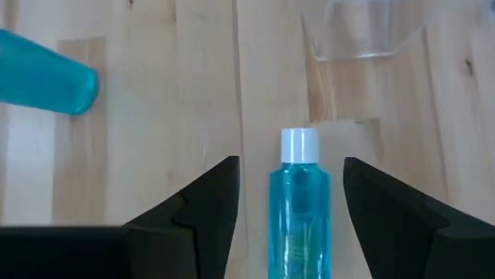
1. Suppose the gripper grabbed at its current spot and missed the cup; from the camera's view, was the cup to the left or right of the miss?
Right
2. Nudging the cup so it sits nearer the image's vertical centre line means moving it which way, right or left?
Left
